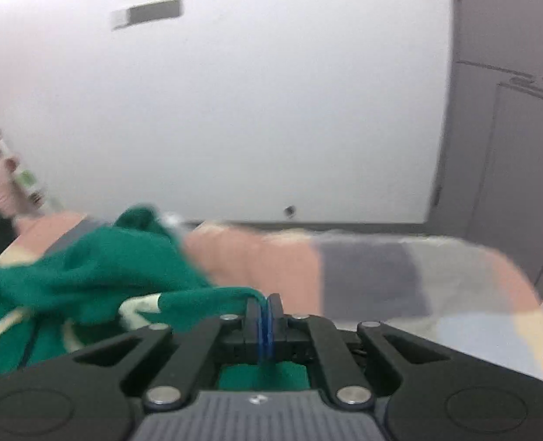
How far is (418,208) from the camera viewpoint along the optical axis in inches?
62.20

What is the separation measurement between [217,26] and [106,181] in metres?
0.98

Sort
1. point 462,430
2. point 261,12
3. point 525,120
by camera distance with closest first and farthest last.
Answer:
point 462,430
point 525,120
point 261,12

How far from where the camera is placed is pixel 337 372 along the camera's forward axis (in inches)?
2.52

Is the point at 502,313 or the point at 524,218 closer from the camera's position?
the point at 502,313

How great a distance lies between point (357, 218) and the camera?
1.63 metres

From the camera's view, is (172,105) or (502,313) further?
(172,105)

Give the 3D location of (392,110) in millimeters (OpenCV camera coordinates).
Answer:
(558, -507, 1353)

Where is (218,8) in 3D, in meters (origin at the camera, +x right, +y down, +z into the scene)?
(-0.220, -0.920, 1.173)

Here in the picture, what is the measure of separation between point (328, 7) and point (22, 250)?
1388 millimetres

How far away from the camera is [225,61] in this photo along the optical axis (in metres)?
1.29

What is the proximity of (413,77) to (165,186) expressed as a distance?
4.326ft

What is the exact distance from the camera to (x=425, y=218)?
5.264 ft

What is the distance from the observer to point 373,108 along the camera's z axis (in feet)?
4.46

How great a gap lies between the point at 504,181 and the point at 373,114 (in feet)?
2.15

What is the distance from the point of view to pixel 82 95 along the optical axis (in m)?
1.35

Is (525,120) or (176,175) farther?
(176,175)

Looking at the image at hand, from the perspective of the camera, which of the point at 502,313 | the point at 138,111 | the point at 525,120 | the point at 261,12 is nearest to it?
the point at 502,313

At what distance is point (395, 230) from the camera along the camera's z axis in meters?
1.63

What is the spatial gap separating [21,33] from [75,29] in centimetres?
41.1

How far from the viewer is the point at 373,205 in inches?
62.61

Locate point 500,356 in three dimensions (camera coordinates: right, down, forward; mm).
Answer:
(310, 178, 325)

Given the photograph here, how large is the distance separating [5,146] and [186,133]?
1.18m
